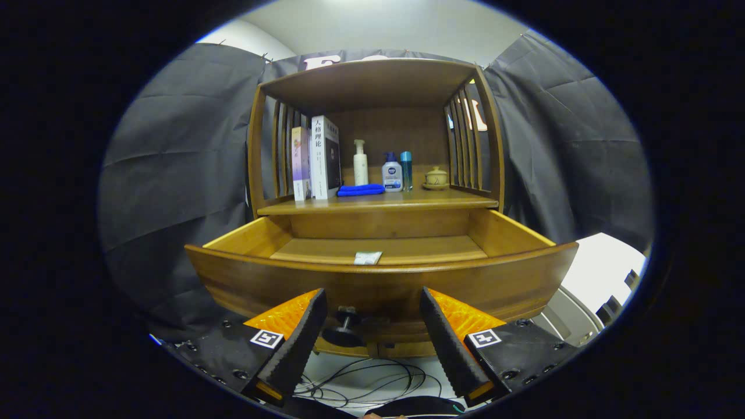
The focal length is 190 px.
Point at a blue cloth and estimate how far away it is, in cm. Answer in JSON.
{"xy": [365, 190], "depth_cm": 53.4}
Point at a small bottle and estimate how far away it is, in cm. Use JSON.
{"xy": [407, 153], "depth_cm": 56.4}
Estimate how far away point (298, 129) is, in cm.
45.0
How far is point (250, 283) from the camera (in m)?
0.172
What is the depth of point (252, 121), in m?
0.318
